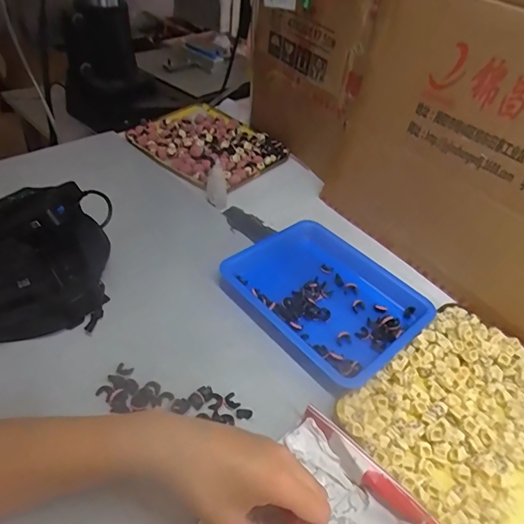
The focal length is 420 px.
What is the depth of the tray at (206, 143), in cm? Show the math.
Edges: (125, 134), (288, 155)
True size ≈ 30.0 cm
Size in pixels = √((288 - 125)² + (155 - 134)²) = 164 px
Depth = focal length × true size / size in pixels = 420 × 30.0 / 164 = 76.8 cm
